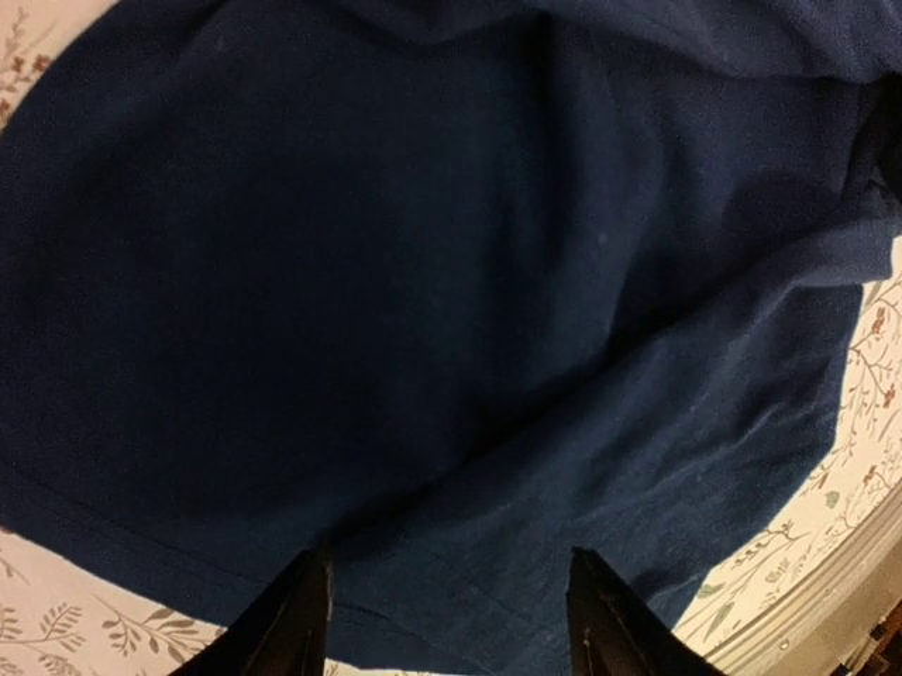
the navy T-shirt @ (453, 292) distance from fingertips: 6 centimetres
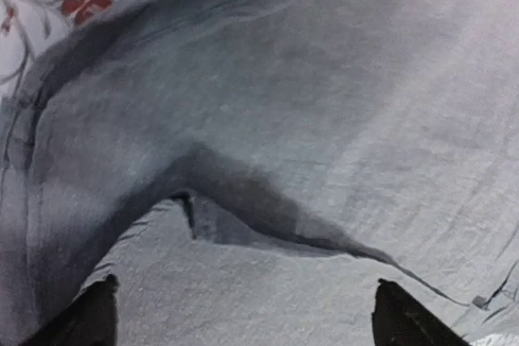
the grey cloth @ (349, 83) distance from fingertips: 9 centimetres
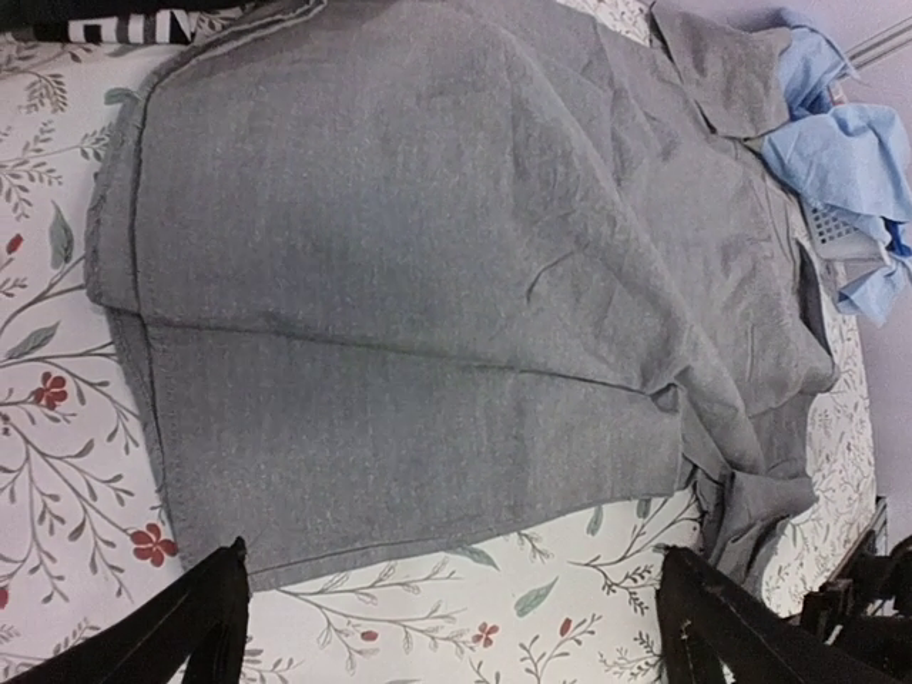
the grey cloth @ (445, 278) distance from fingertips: 17 centimetres
